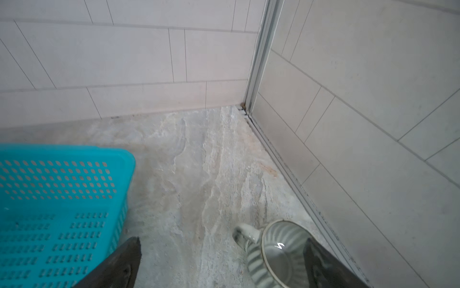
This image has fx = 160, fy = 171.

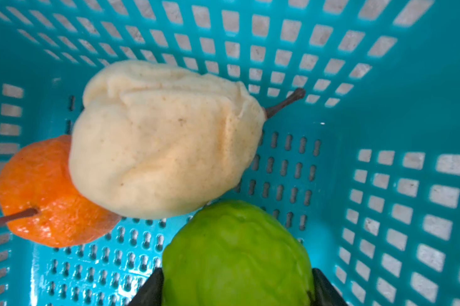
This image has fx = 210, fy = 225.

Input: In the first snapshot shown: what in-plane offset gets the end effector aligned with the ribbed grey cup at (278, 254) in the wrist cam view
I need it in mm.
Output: Right by 90 mm, then down by 159 mm.
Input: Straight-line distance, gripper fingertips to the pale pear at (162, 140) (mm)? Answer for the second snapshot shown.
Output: 66 mm.
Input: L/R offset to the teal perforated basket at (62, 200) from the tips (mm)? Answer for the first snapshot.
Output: Left by 266 mm.
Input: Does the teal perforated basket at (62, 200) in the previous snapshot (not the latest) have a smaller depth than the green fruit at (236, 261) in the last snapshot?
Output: No.
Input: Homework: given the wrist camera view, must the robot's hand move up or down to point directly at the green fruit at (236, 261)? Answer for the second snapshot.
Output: Up.
